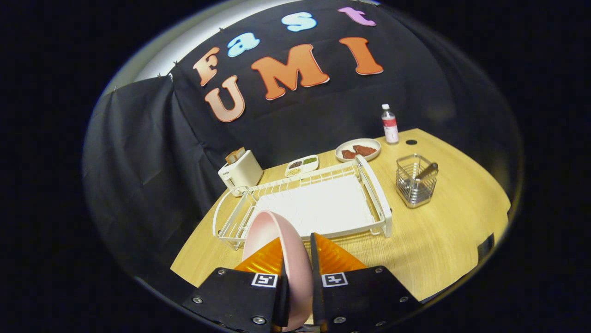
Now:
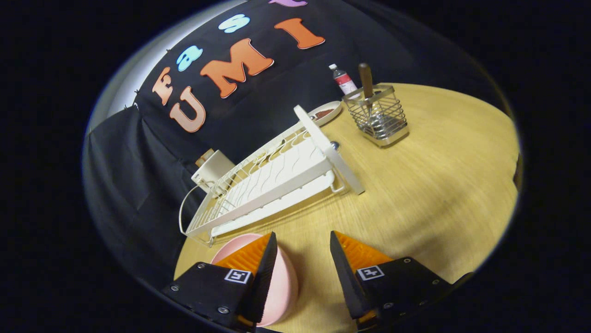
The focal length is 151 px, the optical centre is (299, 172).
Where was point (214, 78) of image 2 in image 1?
[265, 76]
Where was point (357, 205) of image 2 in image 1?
[384, 246]
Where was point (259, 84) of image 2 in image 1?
[307, 98]
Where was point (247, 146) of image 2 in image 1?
[275, 152]
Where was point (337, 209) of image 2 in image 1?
[370, 245]
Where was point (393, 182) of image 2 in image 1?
[409, 236]
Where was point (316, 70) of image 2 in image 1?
[364, 100]
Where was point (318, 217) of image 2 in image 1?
[355, 247]
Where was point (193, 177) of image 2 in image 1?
[220, 173]
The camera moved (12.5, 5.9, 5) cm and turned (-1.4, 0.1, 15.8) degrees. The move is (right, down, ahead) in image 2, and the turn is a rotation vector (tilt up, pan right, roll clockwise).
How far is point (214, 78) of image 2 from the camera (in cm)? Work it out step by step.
Match in image 1: (265, 76)
Lens distortion: too large to triangulate
Depth ≈ 55.8 cm
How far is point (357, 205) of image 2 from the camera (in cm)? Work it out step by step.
Match in image 1: (384, 246)
Lens distortion: too large to triangulate
Depth ≈ 18.0 cm
